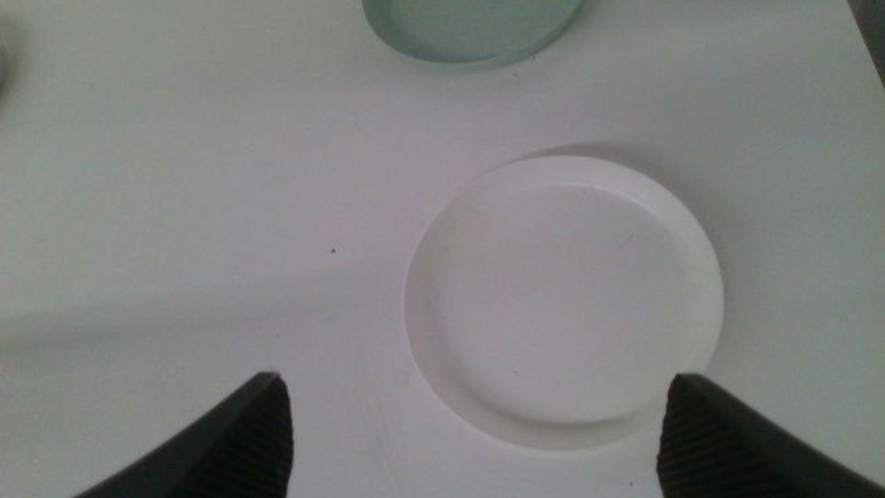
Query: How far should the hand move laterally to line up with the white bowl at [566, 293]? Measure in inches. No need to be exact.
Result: 3 to the right
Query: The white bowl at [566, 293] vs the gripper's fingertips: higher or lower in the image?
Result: higher
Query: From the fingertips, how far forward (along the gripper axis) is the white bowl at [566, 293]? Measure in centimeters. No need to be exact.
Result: 26
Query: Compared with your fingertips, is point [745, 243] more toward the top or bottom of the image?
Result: top
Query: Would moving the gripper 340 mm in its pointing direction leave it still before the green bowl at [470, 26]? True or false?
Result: true
